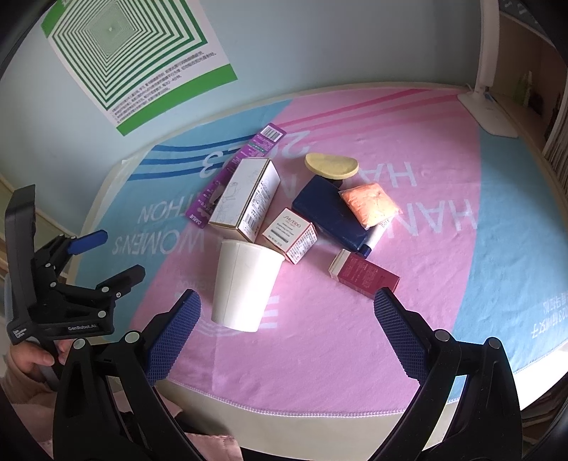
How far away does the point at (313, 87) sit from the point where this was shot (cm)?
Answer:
45 cm
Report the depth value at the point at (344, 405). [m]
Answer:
0.17 m
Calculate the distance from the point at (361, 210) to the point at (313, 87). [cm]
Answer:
41 cm
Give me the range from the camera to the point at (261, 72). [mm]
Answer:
424 mm
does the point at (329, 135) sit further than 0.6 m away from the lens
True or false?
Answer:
False
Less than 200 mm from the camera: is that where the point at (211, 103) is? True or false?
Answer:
False
